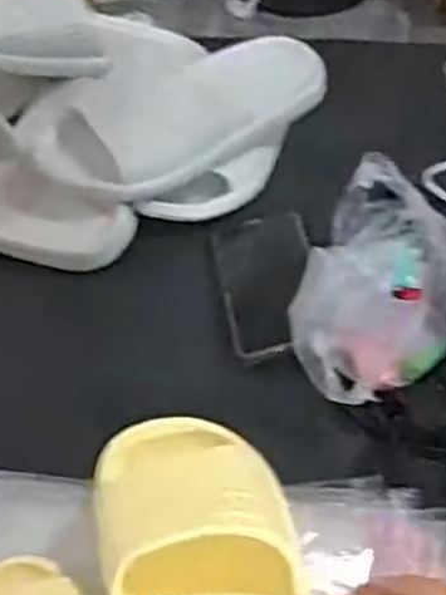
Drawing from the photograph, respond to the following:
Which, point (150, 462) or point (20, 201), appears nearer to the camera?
point (150, 462)

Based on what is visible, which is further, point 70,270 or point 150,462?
point 70,270

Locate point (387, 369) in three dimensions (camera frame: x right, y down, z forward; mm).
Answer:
(114, 50, 578)

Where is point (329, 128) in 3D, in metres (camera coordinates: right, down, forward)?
(0.150, -0.233, 1.188)

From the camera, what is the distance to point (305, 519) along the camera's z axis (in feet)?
1.660

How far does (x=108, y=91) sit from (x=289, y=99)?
167mm

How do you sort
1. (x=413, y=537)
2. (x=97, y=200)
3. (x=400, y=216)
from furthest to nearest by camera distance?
(x=97, y=200) → (x=400, y=216) → (x=413, y=537)

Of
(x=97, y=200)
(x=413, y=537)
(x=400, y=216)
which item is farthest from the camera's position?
(x=97, y=200)

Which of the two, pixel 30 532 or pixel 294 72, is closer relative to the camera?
pixel 30 532

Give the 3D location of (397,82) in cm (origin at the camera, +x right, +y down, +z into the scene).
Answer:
(23.4, -28.6, 113.9)

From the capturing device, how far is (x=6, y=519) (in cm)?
50.8

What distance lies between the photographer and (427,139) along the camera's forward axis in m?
1.129

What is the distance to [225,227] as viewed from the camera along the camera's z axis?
0.766 metres

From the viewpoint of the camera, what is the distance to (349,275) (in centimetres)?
61.8

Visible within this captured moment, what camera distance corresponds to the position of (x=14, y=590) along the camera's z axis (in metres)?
0.480

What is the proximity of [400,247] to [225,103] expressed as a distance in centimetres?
21.3

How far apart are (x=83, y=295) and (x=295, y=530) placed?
351 mm

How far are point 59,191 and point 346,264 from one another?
0.279 metres

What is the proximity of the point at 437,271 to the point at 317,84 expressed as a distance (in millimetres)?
272

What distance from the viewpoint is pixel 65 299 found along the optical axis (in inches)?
30.02

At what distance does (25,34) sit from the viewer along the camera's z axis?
820 millimetres

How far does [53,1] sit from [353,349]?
0.482 meters

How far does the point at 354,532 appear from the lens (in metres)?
0.498
